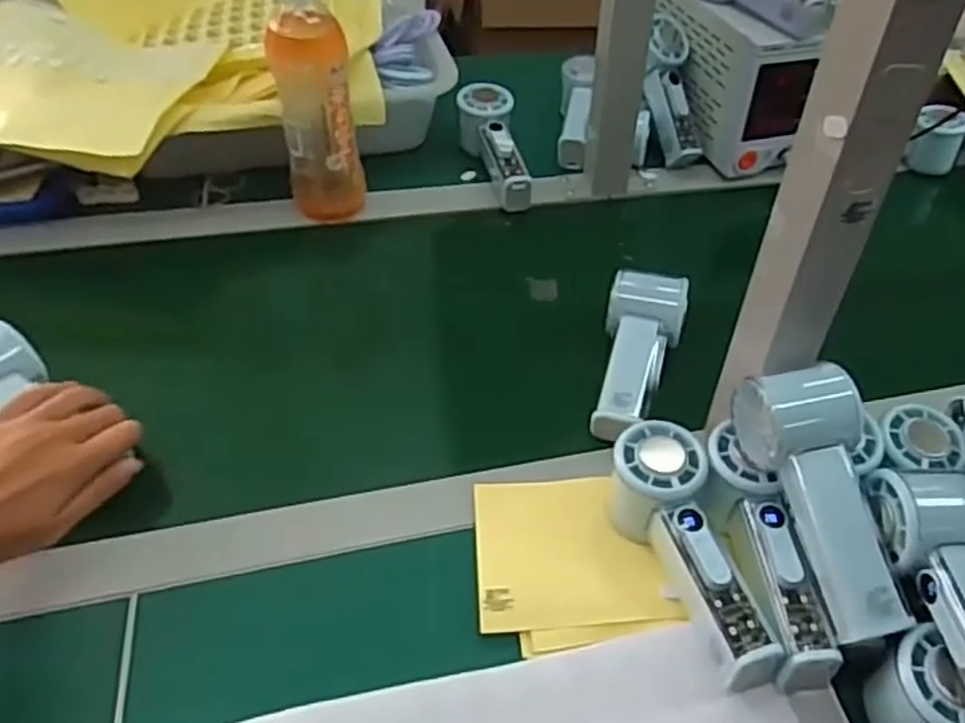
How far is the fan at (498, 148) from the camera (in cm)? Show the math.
Endpoints: (478, 82), (507, 212)
Physical size: about 13.6 cm
Size in the image = sqrt((507 - 478)^2 + (212 - 82)^2) = 133 px
Focal length: about 770 px
Depth = focal length * physical size / size in the image = 770 * 13.6 / 133 = 78.7 cm
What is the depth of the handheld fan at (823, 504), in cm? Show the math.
Endpoints: (788, 371), (854, 644)
Physical size: about 16.2 cm
Size in the image = sqrt((854 - 788)^2 + (644 - 371)^2) = 281 px
Depth = focal length * physical size / size in the image = 770 * 16.2 / 281 = 44.4 cm
